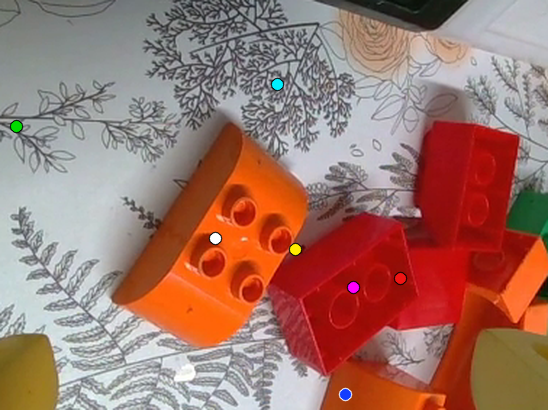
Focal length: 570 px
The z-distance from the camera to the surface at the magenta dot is 192 millimetres.
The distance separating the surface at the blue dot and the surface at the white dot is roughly 95 millimetres.
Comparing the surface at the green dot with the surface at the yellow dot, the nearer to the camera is the surface at the green dot.
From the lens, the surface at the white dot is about 157 millimetres away.
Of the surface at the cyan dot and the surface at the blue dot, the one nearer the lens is the surface at the cyan dot.
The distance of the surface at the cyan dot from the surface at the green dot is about 82 millimetres.
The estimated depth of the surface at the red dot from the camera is 203 millimetres.
